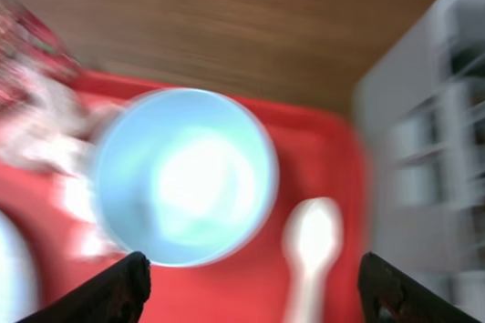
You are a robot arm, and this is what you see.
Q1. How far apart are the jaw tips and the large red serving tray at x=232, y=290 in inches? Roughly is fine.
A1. About 6 inches

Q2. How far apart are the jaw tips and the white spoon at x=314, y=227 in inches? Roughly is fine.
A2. About 6 inches

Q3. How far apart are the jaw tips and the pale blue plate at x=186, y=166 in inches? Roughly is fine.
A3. About 6 inches

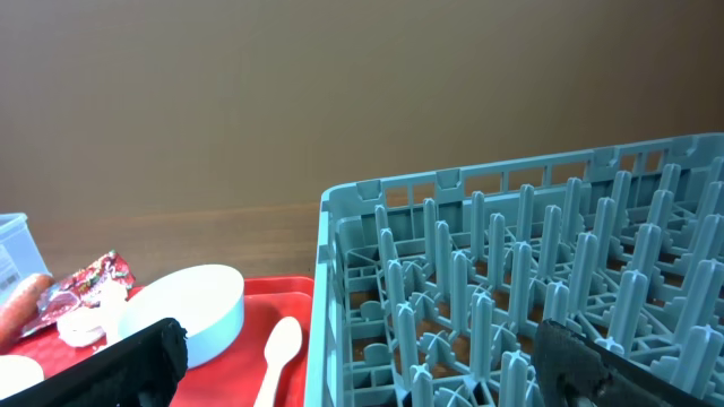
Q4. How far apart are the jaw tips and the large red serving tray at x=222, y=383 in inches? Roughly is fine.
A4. About 11 inches

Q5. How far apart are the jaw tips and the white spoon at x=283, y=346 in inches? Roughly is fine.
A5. About 11 inches

